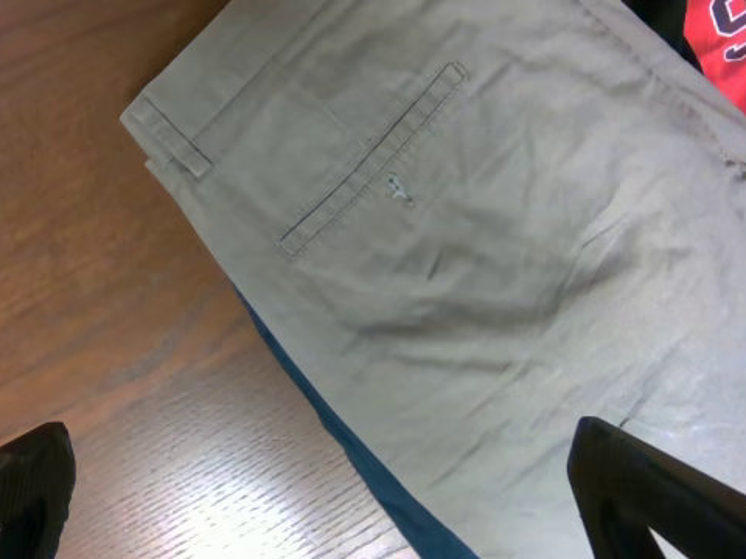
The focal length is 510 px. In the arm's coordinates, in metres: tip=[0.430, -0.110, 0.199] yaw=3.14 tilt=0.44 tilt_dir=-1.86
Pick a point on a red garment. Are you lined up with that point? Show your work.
Red garment: at (720, 33)
Where the gripper would land: (274, 338)
Gap right in the picture ≈ 0.283 m
Gap up in the picture ≈ 0.190 m
Picture right, in the arm's axes = (cos(yaw), sin(yaw)) = (cos(3.14), sin(3.14)) = (-1.000, 0.002)
Picture up, in the arm's axes = (-sin(yaw), cos(yaw)) = (-0.002, -1.000)
Move = gap right × picture right + gap up × picture up = 0.283 × (-1.000, 0.002) + 0.190 × (-0.002, -1.000) = (-0.283, -0.189) m
Goal = tip + move = (0.430, -0.110) + (-0.283, -0.189) = (0.147, -0.299) m
Distance to move = √((-0.283)² + (-0.189)²) = 0.340 m
Lined up (within 0.02 m)? 0.340 ≥ 0.02, so no
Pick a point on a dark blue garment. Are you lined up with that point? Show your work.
Dark blue garment: at (381, 483)
Where the gripper would land: (274, 338)
Gap right in the picture ≈ 0.065 m
Gap up in the picture ≈ -0.091 m
Picture right, in the arm's axes = (cos(yaw), sin(yaw)) = (cos(3.14), sin(3.14)) = (-1.000, 0.002)
Picture up, in the arm's axes = (-sin(yaw), cos(yaw)) = (-0.002, -1.000)
Move = gap right × picture right + gap up × picture up = 0.065 × (-1.000, 0.002) + (-0.091) × (-0.002, -1.000) = (-0.065, 0.091) m
Goal = tip + move = (0.430, -0.110) + (-0.065, 0.091) = (0.365, -0.019) m
Distance to move = √((-0.065)² + 0.091²) = 0.112 m
Lined up (within 0.02 m)? 0.112 ≥ 0.02, so no
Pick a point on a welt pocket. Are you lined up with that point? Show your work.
Welt pocket: at (378, 156)
Where the gripper would land: (274, 338)
Gap right in the picture ≈ 0.056 m
Gap up in the picture ≈ 0.100 m
Picture right, in the arm's axes = (cos(yaw), sin(yaw)) = (cos(3.14), sin(3.14)) = (-1.000, 0.002)
Picture up, in the arm's axes = (-sin(yaw), cos(yaw)) = (-0.002, -1.000)
Move = gap right × picture right + gap up × picture up = 0.056 × (-1.000, 0.002) + 0.100 × (-0.002, -1.000) = (-0.056, -0.100) m
Goal = tip + move = (0.430, -0.110) + (-0.056, -0.100) = (0.374, -0.210) m
Distance to move = √((-0.056)² + (-0.100)²) = 0.115 m
Lined up (within 0.02 m)? 0.115 ≥ 0.02, so no
